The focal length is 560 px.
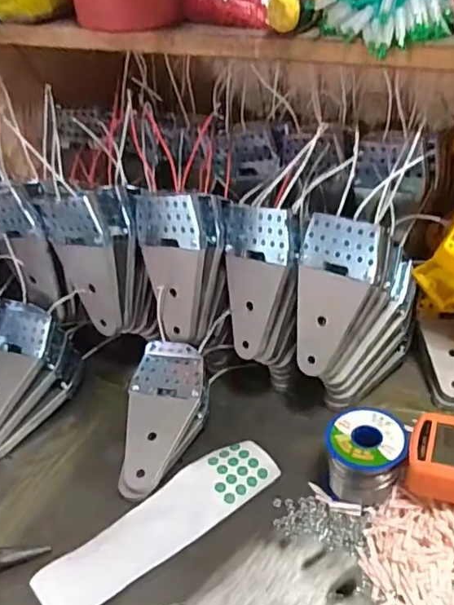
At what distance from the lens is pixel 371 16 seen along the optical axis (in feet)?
1.421

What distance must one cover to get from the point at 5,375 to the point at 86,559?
209 mm

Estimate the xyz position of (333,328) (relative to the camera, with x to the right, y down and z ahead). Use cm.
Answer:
(9.3, 2.6, 48.7)

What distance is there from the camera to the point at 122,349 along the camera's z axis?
626 mm

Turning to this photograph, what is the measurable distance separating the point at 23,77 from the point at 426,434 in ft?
1.783

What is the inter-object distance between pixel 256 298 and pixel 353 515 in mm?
211

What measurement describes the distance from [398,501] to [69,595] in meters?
0.274

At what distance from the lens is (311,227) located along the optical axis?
1.612ft

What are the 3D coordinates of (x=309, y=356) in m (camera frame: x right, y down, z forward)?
(0.075, 0.051, 0.500)

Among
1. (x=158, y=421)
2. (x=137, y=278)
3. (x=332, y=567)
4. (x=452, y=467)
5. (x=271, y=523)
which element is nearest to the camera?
(x=332, y=567)

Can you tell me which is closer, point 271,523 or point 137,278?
point 271,523

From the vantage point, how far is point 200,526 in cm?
44.6

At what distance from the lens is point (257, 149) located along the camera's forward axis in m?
0.602

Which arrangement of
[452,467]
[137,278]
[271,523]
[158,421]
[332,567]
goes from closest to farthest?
[332,567]
[452,467]
[271,523]
[158,421]
[137,278]

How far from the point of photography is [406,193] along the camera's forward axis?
0.549 metres

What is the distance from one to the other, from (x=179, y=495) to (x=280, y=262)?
8.64 inches

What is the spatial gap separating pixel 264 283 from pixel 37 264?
8.59 inches

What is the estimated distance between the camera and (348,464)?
1.412ft

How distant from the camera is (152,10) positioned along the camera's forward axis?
512mm

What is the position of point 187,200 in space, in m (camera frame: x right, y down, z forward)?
(-0.033, -0.081, 0.498)

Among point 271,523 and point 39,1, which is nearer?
point 271,523

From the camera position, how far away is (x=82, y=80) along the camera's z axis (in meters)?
0.705
